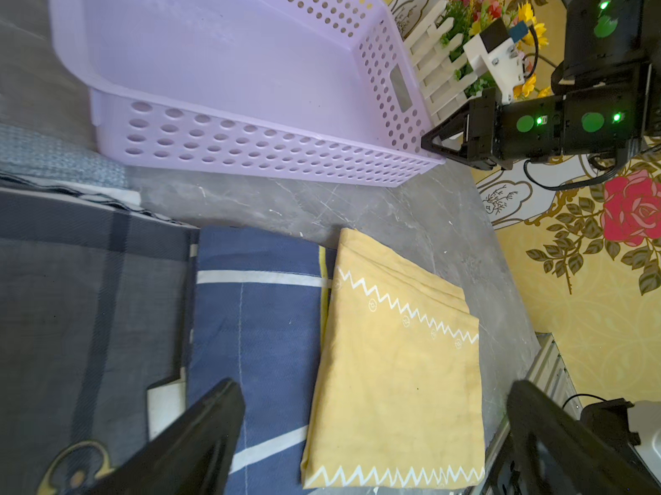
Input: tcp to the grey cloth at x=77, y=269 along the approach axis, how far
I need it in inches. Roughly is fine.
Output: Close to 2in.
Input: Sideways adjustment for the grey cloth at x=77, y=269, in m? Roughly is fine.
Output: That's 0.15m left.
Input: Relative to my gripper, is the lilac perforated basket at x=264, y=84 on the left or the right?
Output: Easy: left.
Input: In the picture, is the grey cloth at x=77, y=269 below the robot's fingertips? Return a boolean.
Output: False.
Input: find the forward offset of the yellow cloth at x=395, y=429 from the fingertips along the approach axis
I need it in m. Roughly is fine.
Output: Around 0.09m to go.
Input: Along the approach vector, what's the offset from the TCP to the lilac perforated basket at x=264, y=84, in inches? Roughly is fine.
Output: 11in along the approach axis.
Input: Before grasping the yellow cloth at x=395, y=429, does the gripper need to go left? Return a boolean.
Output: false
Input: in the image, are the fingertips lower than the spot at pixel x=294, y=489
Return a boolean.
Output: False.
